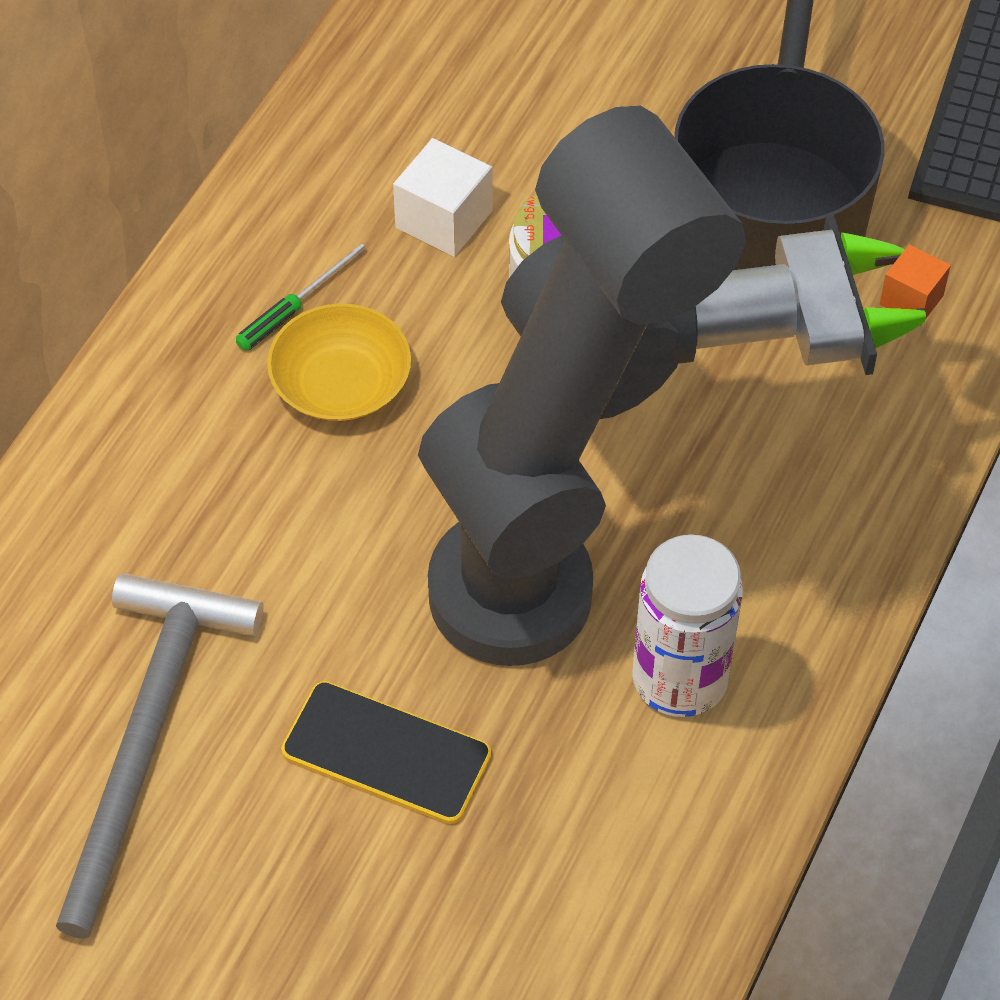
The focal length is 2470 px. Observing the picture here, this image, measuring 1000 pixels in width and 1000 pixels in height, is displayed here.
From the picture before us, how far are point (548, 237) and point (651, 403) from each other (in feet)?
0.518

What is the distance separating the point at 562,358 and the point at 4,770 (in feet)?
1.725

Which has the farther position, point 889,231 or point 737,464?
point 889,231

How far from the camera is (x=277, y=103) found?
214.1cm

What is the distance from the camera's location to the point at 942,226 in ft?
6.779

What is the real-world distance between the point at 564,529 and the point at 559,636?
128 millimetres

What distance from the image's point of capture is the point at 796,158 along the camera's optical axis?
210.2cm

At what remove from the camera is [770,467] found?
193.3cm

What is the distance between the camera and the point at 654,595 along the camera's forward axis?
1697 mm

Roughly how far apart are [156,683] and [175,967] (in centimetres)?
21.3

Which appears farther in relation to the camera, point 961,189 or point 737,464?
point 961,189

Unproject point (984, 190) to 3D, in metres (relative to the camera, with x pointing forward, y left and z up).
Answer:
(2.066, -0.406, 0.259)

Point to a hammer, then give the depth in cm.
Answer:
(145, 723), 178.1 cm

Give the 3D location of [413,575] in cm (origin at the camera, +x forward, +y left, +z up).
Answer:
(187.9, 6.6, -5.8)

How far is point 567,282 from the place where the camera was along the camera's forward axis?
157.7cm

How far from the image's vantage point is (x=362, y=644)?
1.846m

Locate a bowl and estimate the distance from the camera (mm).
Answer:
[339, 361], 1984 mm

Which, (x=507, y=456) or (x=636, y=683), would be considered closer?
(x=507, y=456)

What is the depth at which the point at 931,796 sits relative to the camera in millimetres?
2778
